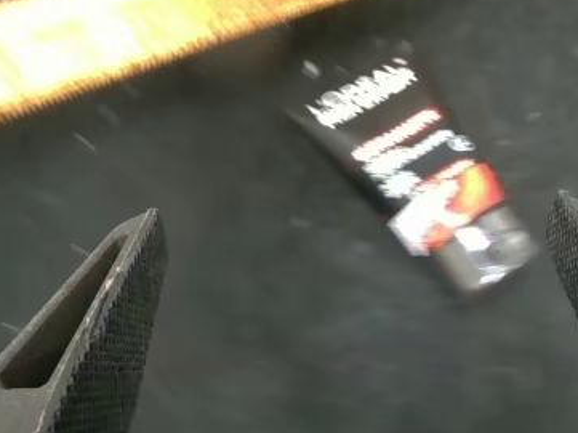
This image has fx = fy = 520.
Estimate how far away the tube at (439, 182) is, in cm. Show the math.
Real span ≈ 13.4 cm
Edges: (337, 66), (515, 268)
Apparent span = sqrt((515 - 337)^2 + (268 - 66)^2) = 269 px
Depth = focal length * real span / apparent span = 520 * 13.4 / 269 = 25.9 cm
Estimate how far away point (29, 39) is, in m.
0.19
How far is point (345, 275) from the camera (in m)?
0.26
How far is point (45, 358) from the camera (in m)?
0.08
